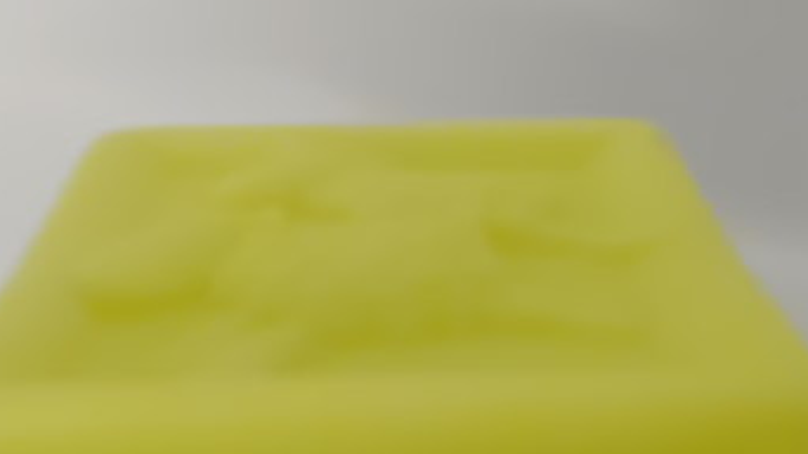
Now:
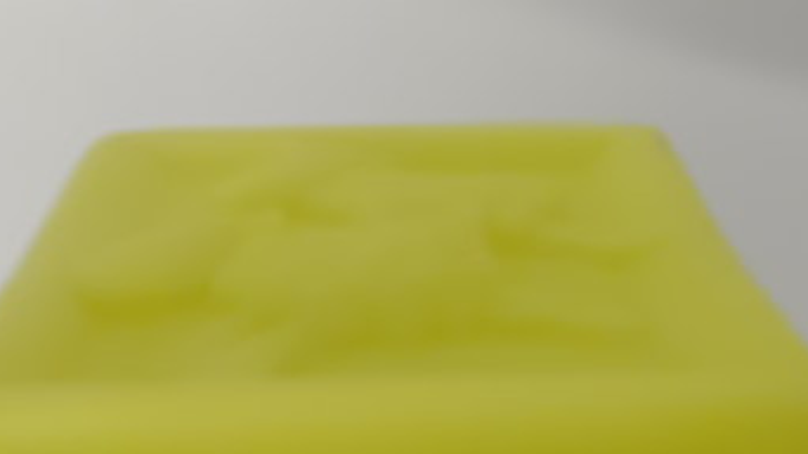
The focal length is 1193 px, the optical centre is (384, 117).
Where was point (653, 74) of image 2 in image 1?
[790, 224]
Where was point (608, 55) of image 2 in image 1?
[724, 196]
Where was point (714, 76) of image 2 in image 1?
out of view
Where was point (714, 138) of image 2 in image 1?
out of view
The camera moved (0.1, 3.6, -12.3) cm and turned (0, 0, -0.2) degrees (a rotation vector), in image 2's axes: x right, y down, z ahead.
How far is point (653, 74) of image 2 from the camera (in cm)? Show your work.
In image 1: (790, 224)
Lens distortion: small
Corrected for the turn = (790, 224) rotated by (0, 0, 0.2) degrees = (790, 225)
Shift in y = 225 - 74 = 151 px
Pixels from centre = 225 - 117 = 108 px
Depth = (focal length * move down - pixels from centre * move ahead) / shift = (1193 * 3.6 - 108 * (-12.3)) / 151 = (4294.8 - (-1328.4)) / 151 = 5623.2 / 151 = 37.2 cm
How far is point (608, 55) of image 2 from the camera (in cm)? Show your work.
In image 1: (724, 196)
Lens distortion: small
Corrected for the turn = (724, 196) rotated by (0, 0, 0.2) degrees = (724, 197)
Shift in y = 197 - 55 = 142 px
Pixels from centre = 197 - 117 = 80 px
Depth = (focal length * move down - pixels from centre * move ahead) / shift = (1193 * 3.6 - 80 * (-12.3)) / 142 = (4294.8 - (-984)) / 142 = 5278.8 / 142 = 37.2 cm
